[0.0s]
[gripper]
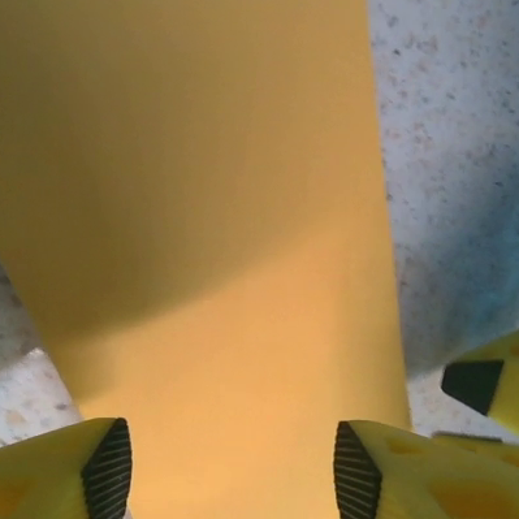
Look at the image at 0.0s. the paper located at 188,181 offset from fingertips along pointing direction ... 4.3 cm
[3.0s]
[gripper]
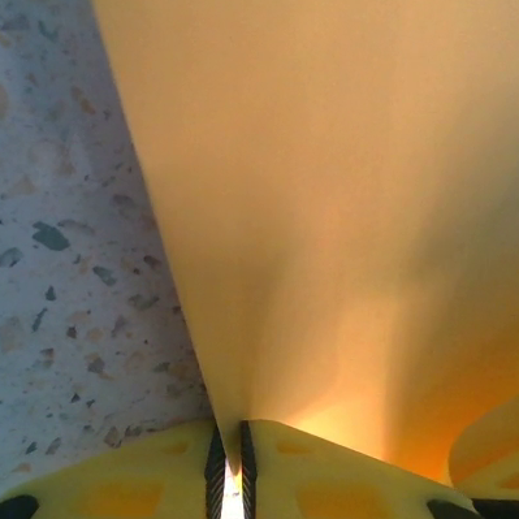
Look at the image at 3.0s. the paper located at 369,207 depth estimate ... 8.6 cm
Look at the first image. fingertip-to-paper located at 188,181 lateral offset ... 1.0 cm to the left
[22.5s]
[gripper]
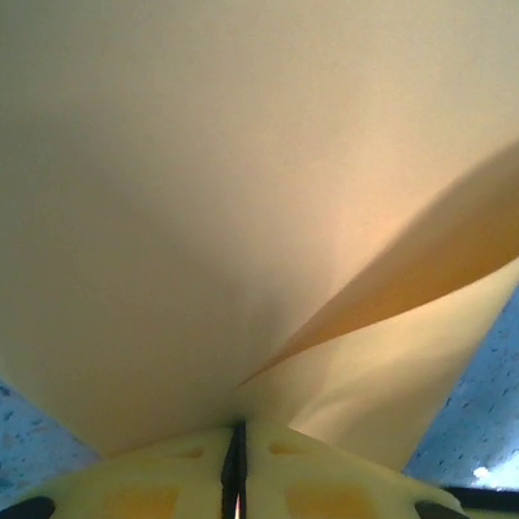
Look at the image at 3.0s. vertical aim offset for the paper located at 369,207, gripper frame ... 4.1 cm up
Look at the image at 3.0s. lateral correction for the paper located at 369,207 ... 2.3 cm to the right
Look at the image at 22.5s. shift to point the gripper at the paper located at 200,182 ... 0.4 cm to the left and 5.2 cm up
